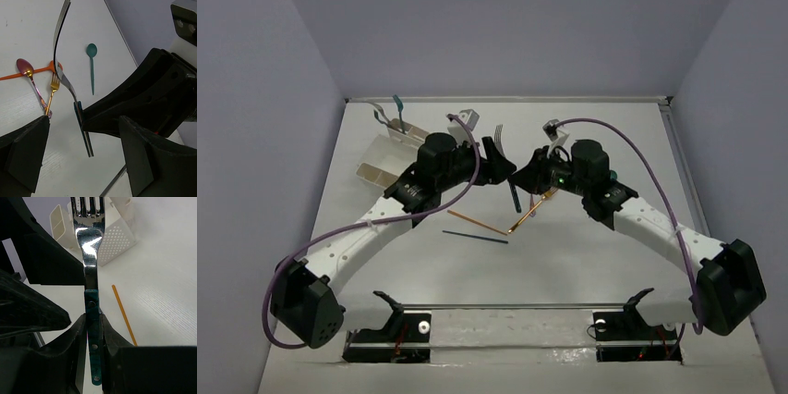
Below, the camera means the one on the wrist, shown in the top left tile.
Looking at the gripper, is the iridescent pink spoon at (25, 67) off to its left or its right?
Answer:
left
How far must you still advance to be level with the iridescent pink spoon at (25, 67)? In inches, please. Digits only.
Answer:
8.6
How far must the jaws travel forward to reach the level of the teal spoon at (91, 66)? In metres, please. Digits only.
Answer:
0.340
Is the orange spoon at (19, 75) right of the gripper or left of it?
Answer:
left
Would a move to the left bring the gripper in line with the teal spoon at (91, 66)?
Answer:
no
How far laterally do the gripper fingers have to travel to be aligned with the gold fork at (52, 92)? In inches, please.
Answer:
left 3.5
